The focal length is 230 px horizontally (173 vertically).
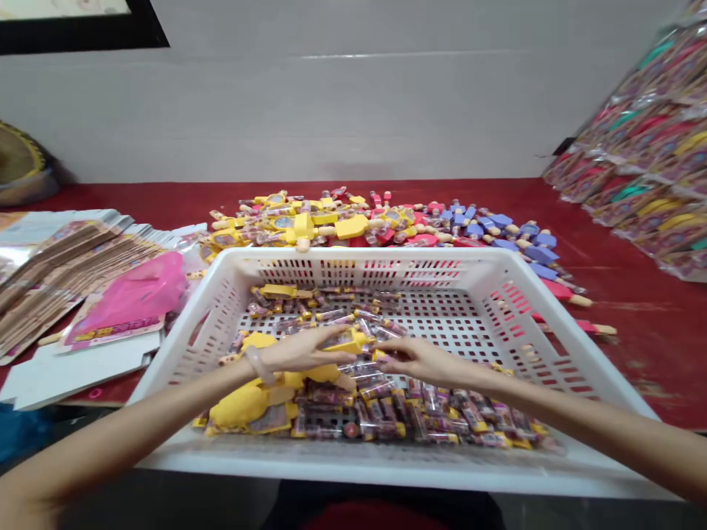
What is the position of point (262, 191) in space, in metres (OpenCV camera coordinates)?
(-0.431, -0.457, 1.044)

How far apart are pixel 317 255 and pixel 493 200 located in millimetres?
915

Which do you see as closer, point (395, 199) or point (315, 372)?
point (315, 372)

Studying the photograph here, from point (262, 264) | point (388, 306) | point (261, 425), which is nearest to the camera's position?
point (261, 425)

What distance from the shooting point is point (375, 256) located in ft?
1.641

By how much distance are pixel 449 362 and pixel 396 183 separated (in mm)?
1028

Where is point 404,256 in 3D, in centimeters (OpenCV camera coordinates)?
(10.3, -2.3, 51.0)

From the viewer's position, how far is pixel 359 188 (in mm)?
1047

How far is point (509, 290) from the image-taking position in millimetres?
503

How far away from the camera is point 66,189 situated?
103.8 centimetres

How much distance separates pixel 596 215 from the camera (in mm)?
925

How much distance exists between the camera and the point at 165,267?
518 mm

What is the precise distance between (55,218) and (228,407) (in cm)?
90.9

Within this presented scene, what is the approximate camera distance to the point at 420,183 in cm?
108.7

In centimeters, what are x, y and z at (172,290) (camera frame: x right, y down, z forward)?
(-45.6, 8.3, 53.0)

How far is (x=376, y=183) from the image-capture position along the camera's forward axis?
1091 millimetres

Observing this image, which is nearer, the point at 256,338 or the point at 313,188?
the point at 256,338

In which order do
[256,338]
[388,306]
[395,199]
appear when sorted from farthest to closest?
1. [395,199]
2. [388,306]
3. [256,338]

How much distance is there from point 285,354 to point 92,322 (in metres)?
0.565

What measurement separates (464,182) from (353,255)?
0.915m

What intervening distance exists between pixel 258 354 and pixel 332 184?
1.018 metres

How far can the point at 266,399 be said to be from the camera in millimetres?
333

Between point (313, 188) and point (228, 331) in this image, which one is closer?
point (228, 331)
